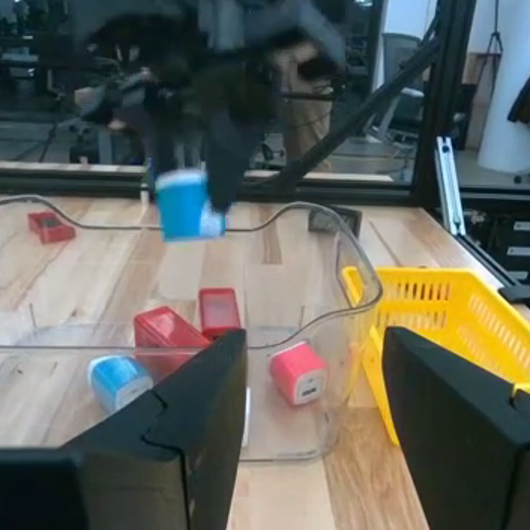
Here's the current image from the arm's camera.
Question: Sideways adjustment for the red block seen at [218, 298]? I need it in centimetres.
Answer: 5.4 cm to the left

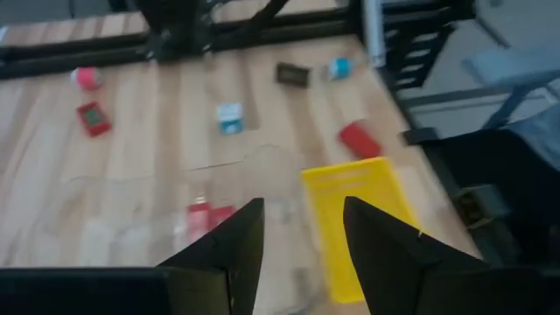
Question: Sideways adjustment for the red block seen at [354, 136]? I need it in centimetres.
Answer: 10.2 cm to the right

